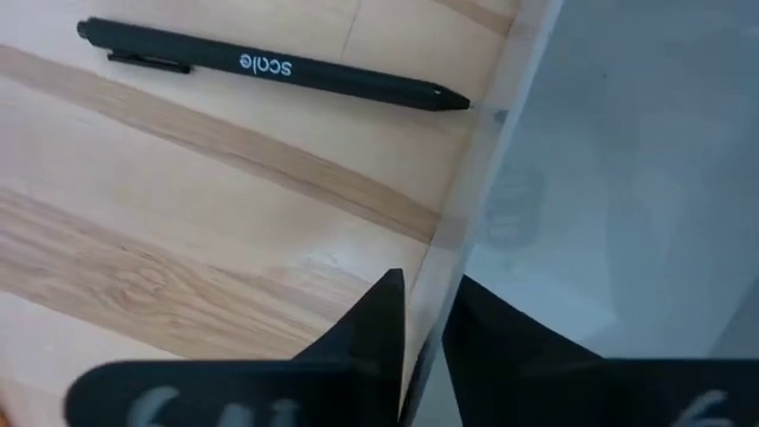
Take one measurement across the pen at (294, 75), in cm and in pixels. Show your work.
True span ≈ 14.8 cm
Edges: (79, 34), (467, 108)
Span in the image = √((467 − 79)² + (108 − 34)²) = 395 px
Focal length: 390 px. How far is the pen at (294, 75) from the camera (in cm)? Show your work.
Distance = focal length × true span ÷ span in the image = 390 × 14.8 ÷ 395 = 14.6 cm
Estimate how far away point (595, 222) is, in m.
0.147
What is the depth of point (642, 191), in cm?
14.5
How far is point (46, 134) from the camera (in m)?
0.154
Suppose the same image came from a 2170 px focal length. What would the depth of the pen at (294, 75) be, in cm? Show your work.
Distance = focal length × true span ÷ span in the image = 2170 × 14.8 ÷ 395 = 81.3 cm
